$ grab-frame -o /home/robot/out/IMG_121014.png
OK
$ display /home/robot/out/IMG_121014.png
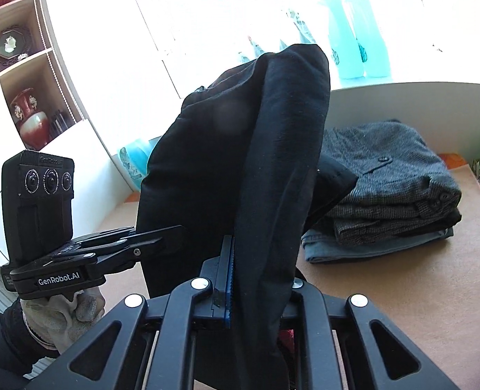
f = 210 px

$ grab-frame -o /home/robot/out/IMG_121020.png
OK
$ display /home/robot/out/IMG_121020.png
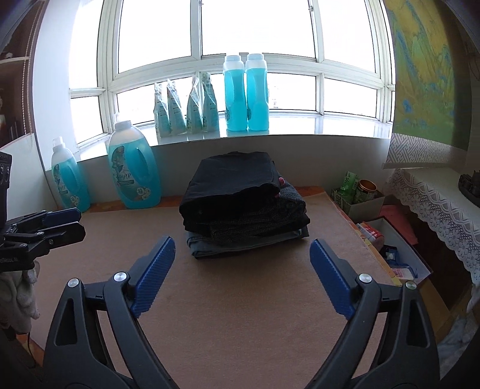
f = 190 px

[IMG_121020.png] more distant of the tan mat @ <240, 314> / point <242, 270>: Point <242, 270>.
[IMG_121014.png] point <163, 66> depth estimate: 114.2 cm.
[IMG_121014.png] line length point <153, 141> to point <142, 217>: 54.0 cm.
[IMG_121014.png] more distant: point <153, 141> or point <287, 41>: Point <153, 141>.
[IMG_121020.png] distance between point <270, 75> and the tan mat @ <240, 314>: 131.8 cm.
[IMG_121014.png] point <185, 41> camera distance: 103.5 cm.
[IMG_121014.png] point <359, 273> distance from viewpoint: 22.4 cm.
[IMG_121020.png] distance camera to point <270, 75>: 109.0 cm.
